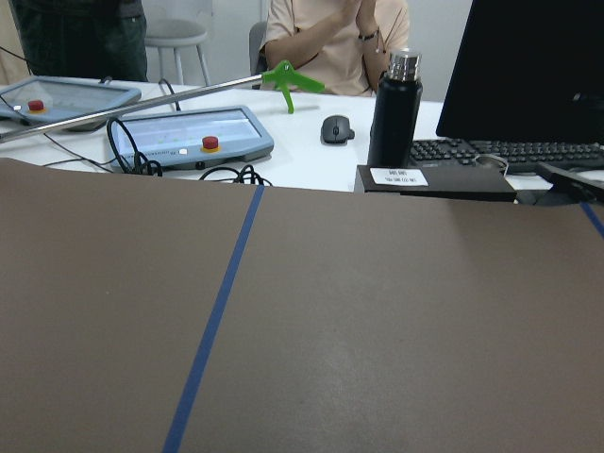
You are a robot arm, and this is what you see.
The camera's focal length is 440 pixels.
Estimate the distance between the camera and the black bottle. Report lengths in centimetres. 67.2cm
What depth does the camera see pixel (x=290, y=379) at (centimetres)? 32.3cm
